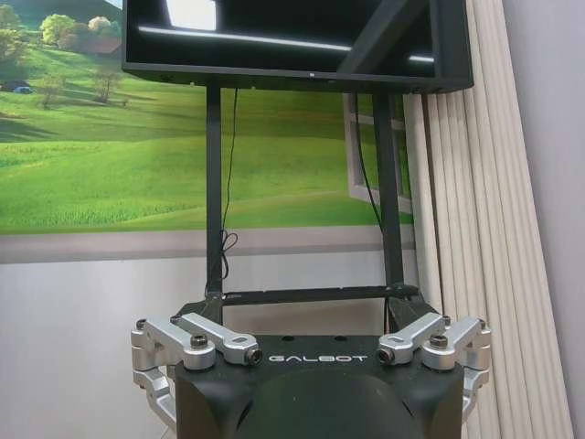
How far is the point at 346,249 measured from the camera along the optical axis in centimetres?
114.6

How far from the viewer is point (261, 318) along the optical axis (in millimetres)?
1088

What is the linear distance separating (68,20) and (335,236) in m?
1.108

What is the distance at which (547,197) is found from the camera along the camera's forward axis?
3.533 feet

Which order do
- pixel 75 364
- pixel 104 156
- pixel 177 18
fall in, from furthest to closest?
pixel 104 156 → pixel 75 364 → pixel 177 18

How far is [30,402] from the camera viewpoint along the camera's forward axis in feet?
3.250

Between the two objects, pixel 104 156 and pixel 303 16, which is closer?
pixel 303 16

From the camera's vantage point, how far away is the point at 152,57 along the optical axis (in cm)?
89.0

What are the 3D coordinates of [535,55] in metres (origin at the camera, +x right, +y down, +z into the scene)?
(0.772, -0.523, 1.109)

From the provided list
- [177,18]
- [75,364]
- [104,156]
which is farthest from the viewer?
[104,156]

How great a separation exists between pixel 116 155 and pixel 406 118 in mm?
929

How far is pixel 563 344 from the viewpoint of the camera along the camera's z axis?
3.370ft

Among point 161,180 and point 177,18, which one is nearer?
point 177,18

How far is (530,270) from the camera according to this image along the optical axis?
104.9cm

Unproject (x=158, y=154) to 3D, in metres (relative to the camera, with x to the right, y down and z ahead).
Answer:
(-0.406, -0.215, 1.123)

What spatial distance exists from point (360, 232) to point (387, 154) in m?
0.260

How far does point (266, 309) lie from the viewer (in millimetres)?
1090

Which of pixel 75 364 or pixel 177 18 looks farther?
pixel 75 364

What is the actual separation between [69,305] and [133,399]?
329 mm

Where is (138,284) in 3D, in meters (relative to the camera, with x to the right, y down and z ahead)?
(-0.444, 0.185, 1.063)

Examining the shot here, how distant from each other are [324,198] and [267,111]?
34.5 cm

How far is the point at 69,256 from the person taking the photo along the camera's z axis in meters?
1.053

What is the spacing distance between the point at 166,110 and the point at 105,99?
0.193m
